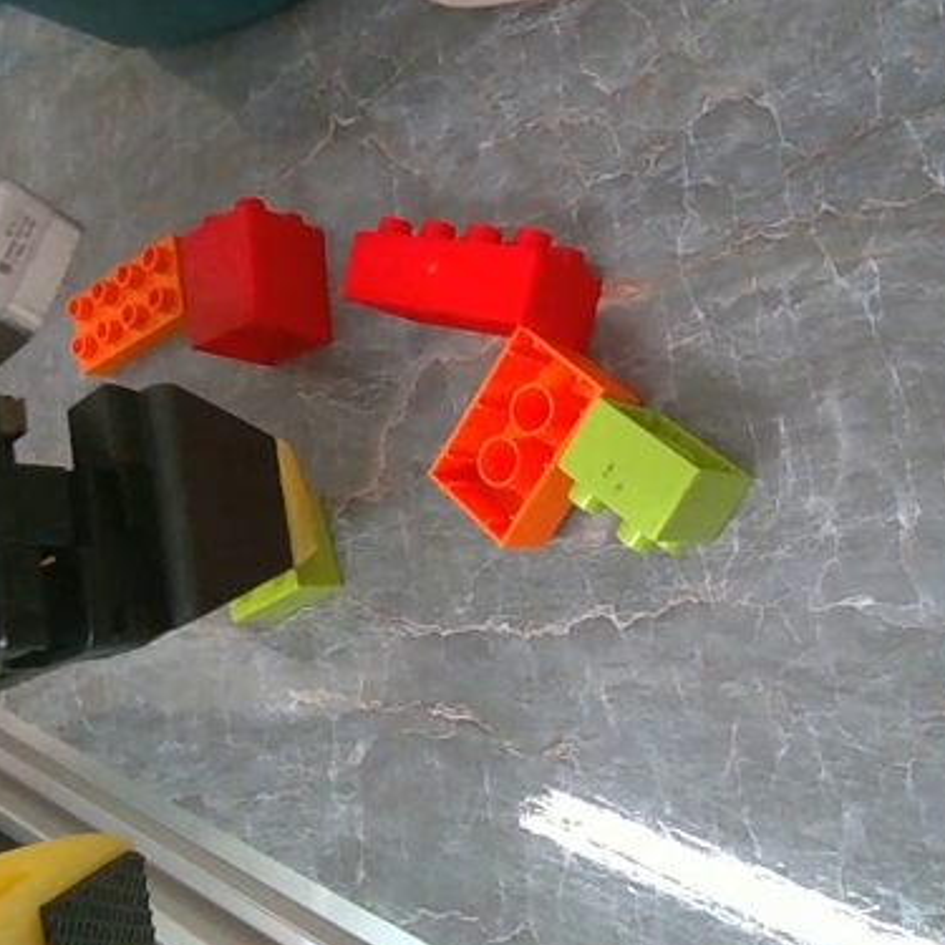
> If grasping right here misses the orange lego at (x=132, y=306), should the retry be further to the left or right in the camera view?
left
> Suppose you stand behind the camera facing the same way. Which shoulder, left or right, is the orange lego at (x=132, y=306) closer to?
left
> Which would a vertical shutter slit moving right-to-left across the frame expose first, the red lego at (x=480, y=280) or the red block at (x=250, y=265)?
the red lego
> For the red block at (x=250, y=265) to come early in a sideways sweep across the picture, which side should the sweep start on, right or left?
left
